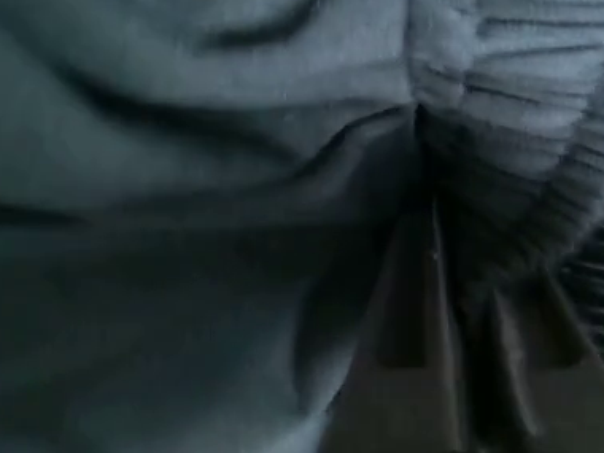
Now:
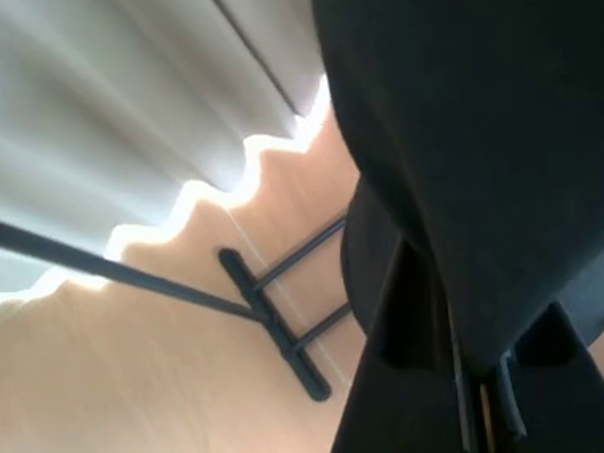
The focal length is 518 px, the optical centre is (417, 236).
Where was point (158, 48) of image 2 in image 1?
out of view
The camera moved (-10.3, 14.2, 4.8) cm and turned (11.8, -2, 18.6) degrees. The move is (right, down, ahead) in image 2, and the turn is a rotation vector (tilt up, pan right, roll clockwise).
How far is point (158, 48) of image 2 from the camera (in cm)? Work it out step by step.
Match in image 1: out of view, so can't triangulate
Estimated depth ≈ 89.9 cm
